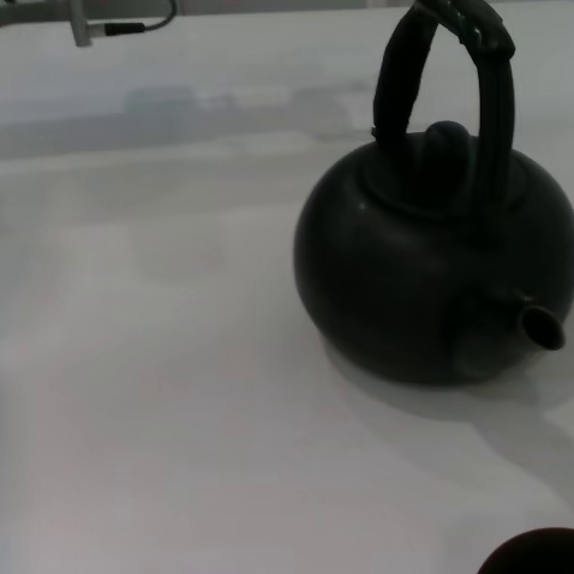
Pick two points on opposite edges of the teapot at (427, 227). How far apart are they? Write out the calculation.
Physical size: about 13.4 cm
Edge pixels: (376, 85), (483, 381)
Size in pixels = sqrt((483 - 376)^2 + (381 - 85)^2) = 315 px
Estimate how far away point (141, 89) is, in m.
0.560
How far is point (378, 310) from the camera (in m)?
0.283
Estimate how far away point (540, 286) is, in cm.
28.4
